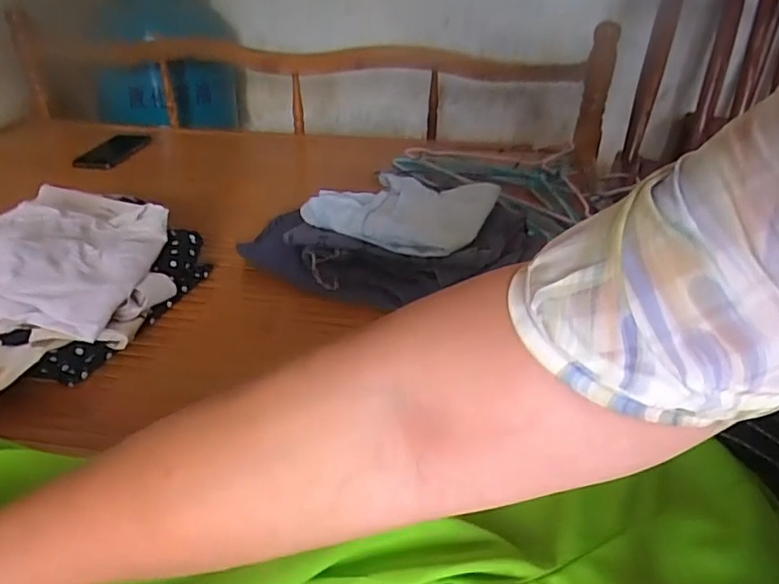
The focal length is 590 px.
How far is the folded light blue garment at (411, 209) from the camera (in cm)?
70.0
